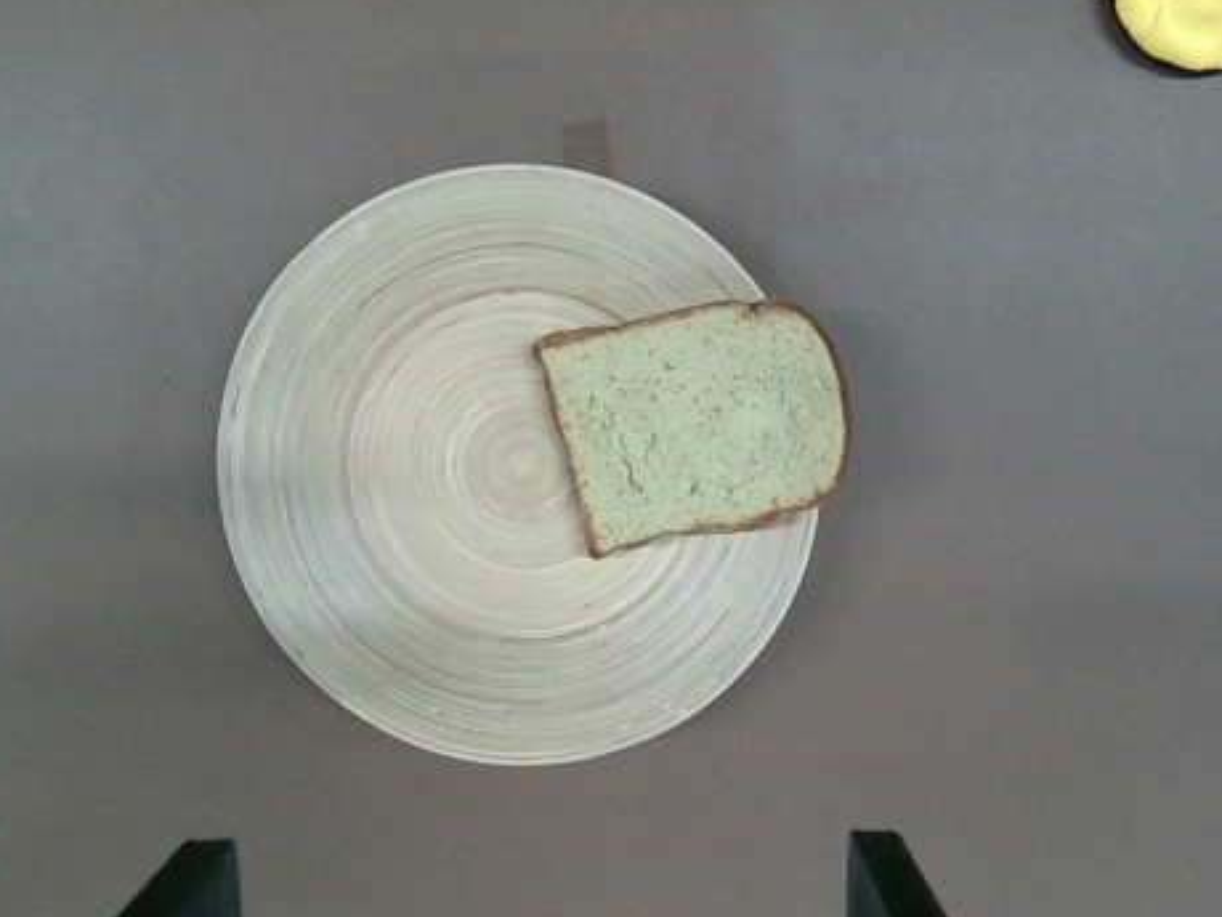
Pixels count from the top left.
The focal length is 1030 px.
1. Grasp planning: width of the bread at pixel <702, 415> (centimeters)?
Close to 14.0 cm.
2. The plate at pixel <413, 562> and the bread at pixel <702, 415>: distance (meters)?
Close to 0.175 m.
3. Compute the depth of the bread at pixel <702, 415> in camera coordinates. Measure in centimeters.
Estimated at 49.7 cm.
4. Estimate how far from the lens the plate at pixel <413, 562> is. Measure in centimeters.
54.7 cm or so.
